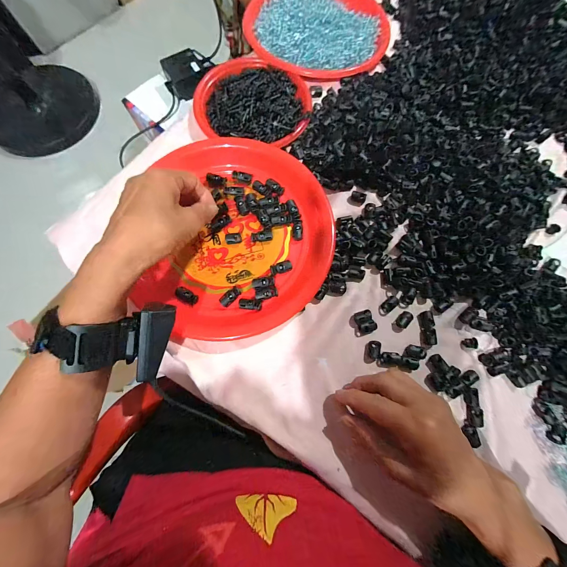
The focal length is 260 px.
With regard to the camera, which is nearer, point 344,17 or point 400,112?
point 400,112

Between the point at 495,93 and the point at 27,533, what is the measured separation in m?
0.667

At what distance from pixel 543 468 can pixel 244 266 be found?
1.280ft

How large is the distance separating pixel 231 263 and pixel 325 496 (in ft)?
0.872

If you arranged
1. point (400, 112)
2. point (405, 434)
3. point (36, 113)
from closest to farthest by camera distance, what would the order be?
1. point (405, 434)
2. point (400, 112)
3. point (36, 113)

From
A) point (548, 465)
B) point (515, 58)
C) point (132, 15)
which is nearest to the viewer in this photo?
point (548, 465)

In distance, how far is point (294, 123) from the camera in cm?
36.9

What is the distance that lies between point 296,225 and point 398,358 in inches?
7.89

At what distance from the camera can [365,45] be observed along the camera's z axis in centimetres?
39.8

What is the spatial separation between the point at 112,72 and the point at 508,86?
143.6cm

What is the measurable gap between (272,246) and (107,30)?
141.6 cm

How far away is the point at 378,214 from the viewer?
0.345 metres

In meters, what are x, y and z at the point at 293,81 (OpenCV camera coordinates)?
(0.015, -0.293, 0.380)

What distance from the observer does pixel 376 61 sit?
391 mm

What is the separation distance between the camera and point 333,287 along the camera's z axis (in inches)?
12.63

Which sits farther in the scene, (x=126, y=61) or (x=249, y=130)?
(x=126, y=61)

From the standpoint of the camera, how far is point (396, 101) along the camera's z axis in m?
0.346

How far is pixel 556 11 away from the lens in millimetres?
363

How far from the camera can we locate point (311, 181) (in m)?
0.341

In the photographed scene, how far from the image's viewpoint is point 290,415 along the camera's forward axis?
0.924 ft

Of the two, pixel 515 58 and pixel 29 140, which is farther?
pixel 29 140

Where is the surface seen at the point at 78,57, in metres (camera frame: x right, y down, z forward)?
(-0.816, -0.900, 1.043)

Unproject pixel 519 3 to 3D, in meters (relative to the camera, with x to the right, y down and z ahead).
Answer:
(0.331, -0.393, 0.367)
